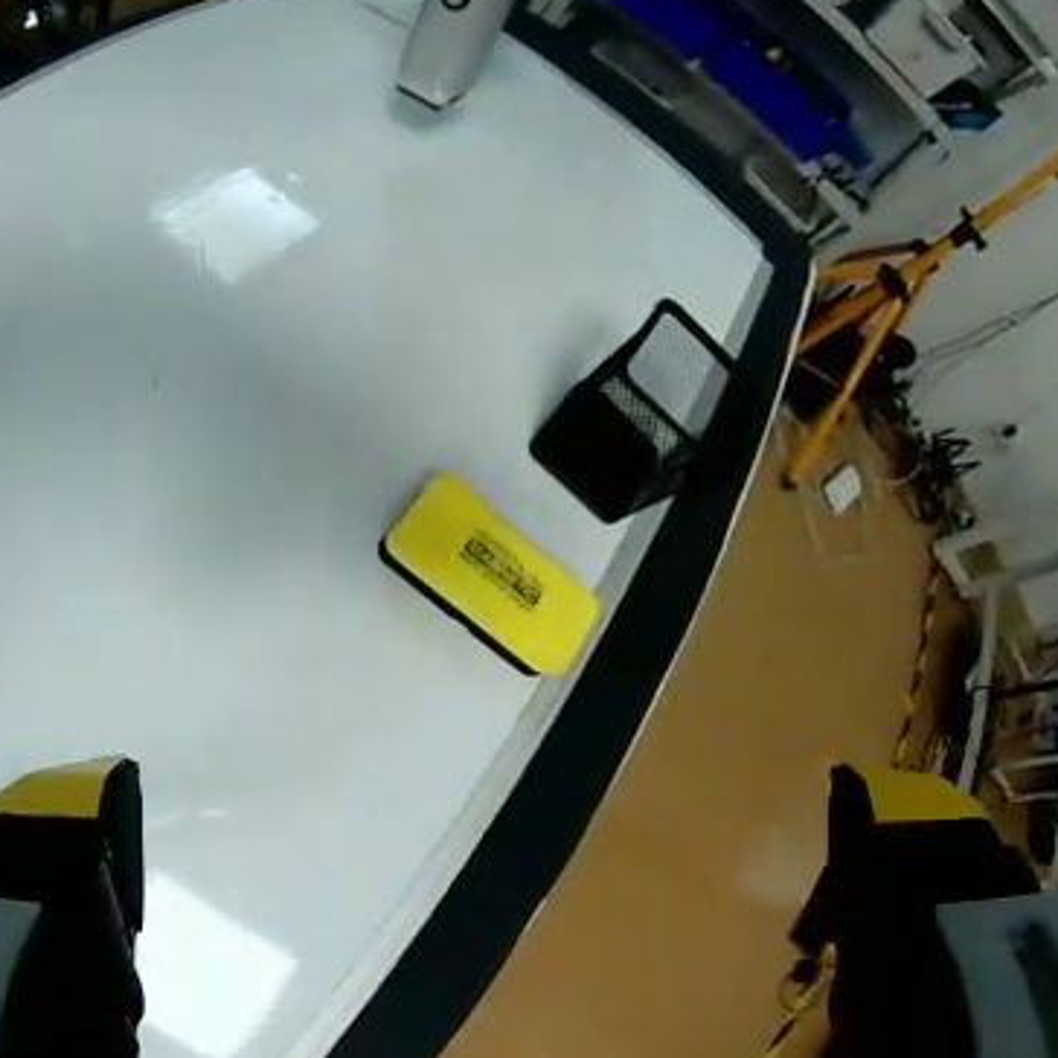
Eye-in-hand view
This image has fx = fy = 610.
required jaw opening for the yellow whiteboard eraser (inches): 2.1
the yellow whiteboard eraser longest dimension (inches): 4.3
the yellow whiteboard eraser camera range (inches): 11.4
